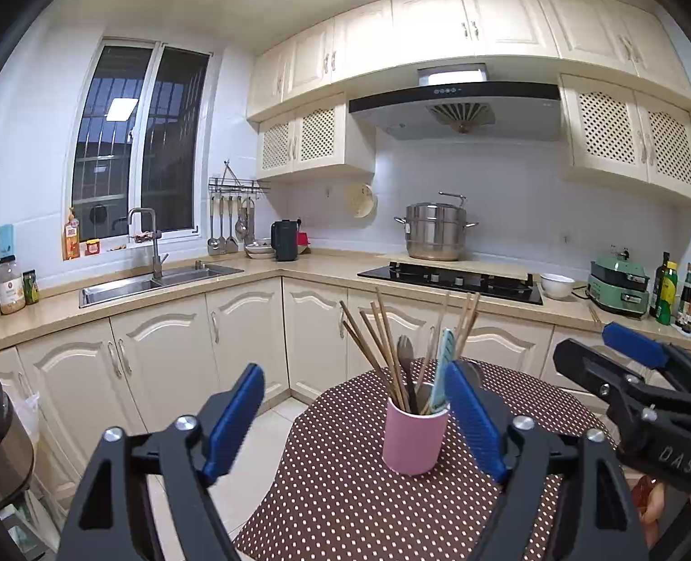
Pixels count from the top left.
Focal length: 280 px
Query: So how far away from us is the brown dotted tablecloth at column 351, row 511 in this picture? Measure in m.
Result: 0.238
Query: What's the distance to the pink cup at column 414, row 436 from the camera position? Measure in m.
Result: 0.281
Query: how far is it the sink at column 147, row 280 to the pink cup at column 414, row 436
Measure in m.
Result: 1.323
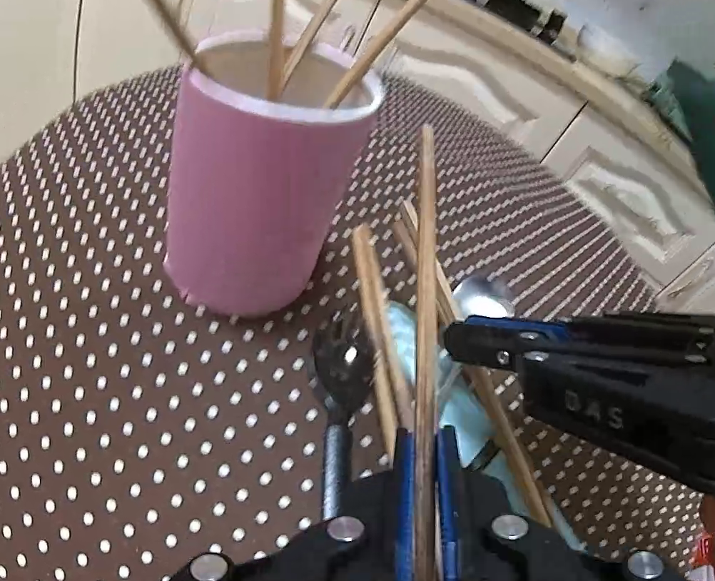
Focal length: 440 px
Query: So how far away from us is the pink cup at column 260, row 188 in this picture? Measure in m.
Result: 0.153
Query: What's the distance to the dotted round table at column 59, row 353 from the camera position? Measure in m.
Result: 0.162
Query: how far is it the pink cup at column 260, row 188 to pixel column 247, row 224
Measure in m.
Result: 0.018
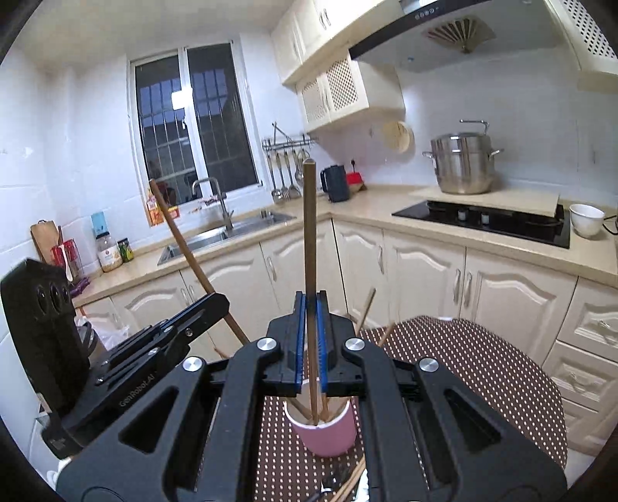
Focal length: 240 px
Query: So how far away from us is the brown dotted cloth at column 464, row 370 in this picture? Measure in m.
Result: 0.300
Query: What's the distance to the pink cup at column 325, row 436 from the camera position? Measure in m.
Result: 0.200
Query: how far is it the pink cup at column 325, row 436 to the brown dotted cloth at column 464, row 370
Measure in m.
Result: 0.270
